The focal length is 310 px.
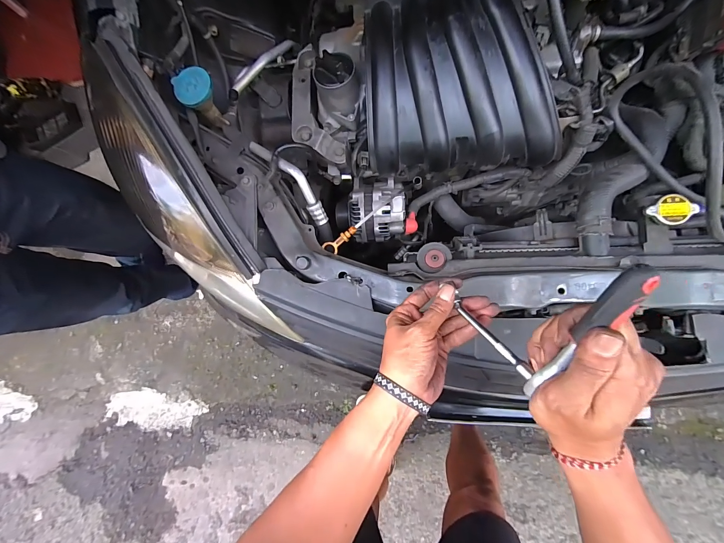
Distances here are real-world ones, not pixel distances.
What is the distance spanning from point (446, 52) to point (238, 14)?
39.5 cm

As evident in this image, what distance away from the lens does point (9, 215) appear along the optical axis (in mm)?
533

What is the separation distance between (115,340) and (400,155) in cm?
155.3

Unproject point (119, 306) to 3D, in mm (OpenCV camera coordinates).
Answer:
(-642, 94, 814)

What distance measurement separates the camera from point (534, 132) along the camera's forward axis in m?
0.466

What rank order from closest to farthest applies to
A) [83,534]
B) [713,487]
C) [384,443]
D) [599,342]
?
[599,342] < [384,443] < [713,487] < [83,534]

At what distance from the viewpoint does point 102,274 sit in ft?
2.583

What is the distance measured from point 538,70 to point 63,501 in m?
2.142

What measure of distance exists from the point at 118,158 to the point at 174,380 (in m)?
1.156

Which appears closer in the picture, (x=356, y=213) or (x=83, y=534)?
(x=356, y=213)

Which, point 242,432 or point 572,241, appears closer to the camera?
point 572,241

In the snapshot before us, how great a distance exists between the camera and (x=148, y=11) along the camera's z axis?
53.1 centimetres

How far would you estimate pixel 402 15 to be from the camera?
0.457 meters

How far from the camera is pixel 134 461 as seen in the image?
1.303 metres

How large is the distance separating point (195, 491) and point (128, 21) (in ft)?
5.027

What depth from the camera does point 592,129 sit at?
46.7 centimetres

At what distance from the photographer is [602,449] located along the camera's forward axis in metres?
0.227

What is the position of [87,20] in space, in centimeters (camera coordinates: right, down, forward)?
(-38.4, -35.2, 43.0)

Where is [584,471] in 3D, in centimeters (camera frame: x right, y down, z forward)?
(16.8, 15.1, 23.2)

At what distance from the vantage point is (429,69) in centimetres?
44.9

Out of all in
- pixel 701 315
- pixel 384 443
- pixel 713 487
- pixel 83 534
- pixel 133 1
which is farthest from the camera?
pixel 83 534

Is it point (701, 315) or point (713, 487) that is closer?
point (701, 315)

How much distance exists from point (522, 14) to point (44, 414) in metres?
2.183
